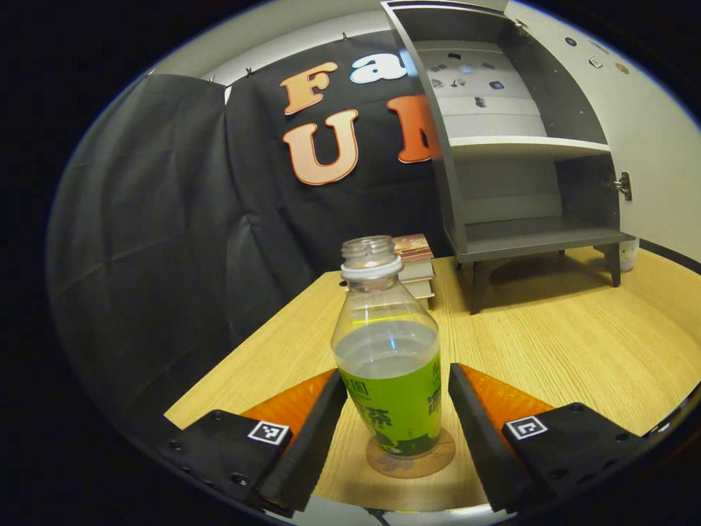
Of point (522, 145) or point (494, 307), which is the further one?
point (494, 307)

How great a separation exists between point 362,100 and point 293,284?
0.873m

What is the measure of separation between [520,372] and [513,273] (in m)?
0.354

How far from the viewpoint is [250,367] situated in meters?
0.383

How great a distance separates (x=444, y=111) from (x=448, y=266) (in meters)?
0.527

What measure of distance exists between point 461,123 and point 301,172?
596 mm

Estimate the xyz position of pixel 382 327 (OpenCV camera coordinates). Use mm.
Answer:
(15, 36, 109)

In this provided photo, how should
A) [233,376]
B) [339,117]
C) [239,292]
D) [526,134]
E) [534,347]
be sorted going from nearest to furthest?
[534,347] < [233,376] < [526,134] < [339,117] < [239,292]

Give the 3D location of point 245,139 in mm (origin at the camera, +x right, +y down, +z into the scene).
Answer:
(-482, -593, 805)

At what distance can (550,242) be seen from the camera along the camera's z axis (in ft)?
0.913

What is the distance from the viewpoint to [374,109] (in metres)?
0.652

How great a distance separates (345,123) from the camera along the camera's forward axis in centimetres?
70.3

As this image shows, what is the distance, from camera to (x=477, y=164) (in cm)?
46.4

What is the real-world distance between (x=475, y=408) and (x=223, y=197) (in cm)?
99.1

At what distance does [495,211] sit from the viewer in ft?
1.630

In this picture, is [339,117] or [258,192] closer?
[339,117]

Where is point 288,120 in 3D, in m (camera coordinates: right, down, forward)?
(-0.287, -0.649, 0.768)

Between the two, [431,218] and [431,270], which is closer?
[431,270]

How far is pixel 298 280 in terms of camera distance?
98.4 cm

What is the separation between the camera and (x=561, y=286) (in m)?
0.345

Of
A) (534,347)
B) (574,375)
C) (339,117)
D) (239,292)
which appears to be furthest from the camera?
(239,292)

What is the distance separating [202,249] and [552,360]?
977 millimetres

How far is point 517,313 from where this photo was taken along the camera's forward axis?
330 mm
